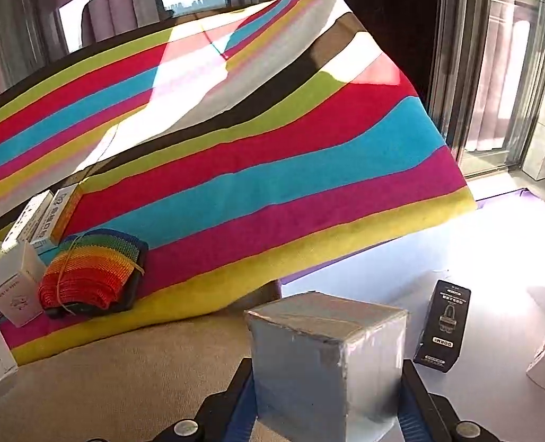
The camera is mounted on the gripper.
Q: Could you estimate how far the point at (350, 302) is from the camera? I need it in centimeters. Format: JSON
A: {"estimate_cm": 10.2}
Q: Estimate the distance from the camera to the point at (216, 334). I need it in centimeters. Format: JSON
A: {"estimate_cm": 18.9}
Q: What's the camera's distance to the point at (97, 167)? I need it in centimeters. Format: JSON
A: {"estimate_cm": 36.5}
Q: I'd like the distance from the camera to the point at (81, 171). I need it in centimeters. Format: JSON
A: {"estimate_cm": 37.1}
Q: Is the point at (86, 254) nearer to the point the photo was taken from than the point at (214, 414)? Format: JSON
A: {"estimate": false}
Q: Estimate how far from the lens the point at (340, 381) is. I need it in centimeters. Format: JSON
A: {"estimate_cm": 7.3}
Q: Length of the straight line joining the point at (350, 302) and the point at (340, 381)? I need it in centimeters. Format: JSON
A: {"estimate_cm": 3.3}
